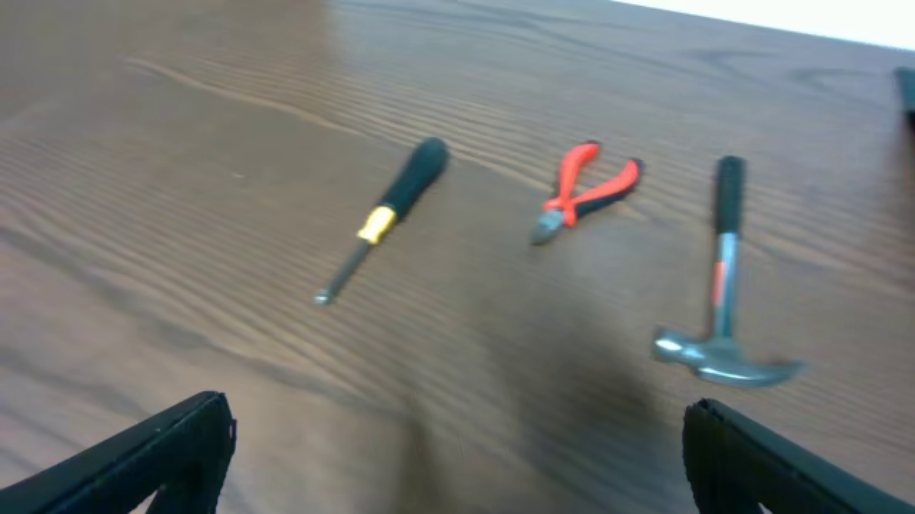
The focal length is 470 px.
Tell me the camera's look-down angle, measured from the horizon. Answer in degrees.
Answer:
About 50°.
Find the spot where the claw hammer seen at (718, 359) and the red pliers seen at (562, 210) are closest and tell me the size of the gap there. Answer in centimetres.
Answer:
About 4.7 cm.
